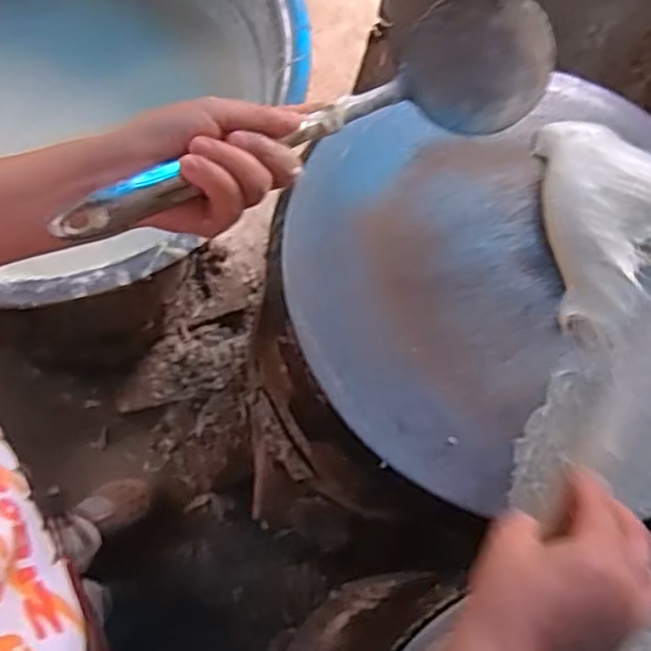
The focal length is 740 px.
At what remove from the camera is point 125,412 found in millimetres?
1363

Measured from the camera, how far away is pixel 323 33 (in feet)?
5.782

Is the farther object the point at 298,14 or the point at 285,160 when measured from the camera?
the point at 298,14

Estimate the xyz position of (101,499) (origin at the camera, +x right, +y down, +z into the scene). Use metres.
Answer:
(-0.397, 0.303, 1.306)

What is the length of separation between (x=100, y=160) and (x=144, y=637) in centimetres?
115.1

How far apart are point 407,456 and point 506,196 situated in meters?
0.223

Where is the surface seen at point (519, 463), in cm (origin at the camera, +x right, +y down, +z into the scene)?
(13.2, 9.3, 55.1)

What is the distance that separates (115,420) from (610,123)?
101.1cm

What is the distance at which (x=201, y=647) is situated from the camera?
132.7 centimetres

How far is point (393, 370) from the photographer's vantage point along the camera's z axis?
0.560m

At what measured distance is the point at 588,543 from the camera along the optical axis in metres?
0.429

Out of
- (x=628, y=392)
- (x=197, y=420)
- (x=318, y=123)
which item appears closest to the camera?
(x=318, y=123)

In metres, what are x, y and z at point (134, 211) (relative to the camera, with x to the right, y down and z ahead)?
(-0.104, -0.062, 0.389)

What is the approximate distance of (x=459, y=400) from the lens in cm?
55.9

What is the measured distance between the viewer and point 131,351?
1.277 metres

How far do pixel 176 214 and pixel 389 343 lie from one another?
219mm

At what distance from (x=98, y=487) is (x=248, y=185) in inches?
41.72

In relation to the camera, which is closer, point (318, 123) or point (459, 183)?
point (318, 123)

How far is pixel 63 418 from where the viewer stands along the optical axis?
1.354m

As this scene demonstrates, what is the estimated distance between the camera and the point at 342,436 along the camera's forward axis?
558 millimetres

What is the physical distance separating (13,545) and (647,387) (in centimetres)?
44.9

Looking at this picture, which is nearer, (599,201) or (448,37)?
(448,37)

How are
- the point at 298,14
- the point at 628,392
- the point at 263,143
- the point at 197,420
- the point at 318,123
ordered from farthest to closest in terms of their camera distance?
the point at 197,420 > the point at 298,14 > the point at 628,392 > the point at 318,123 > the point at 263,143
